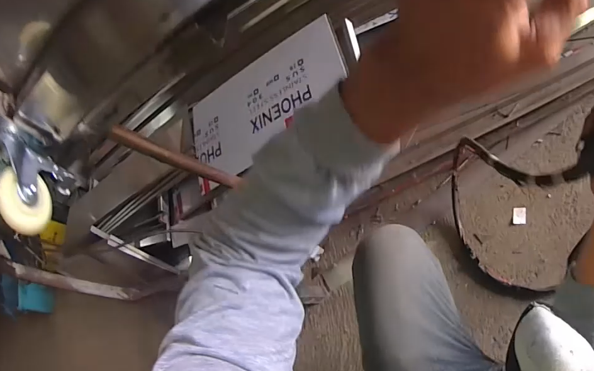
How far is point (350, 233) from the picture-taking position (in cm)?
104.1

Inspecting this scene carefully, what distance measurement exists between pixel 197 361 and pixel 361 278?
0.421 m

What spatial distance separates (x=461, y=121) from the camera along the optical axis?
2.936 feet

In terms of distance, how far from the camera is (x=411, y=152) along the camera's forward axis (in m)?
0.948

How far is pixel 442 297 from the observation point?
1.907 feet

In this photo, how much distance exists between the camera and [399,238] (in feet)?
2.042

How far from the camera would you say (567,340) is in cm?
19.0

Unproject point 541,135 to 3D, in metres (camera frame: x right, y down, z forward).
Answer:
(0.569, -0.105, 0.773)

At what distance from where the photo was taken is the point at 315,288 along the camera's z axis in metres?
1.013

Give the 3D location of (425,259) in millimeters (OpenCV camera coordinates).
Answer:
(204, 127, 607)

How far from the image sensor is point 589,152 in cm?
27.1

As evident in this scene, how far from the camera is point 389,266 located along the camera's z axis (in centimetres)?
59.8

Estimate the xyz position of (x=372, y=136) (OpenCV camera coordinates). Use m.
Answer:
(0.047, -0.030, 0.236)
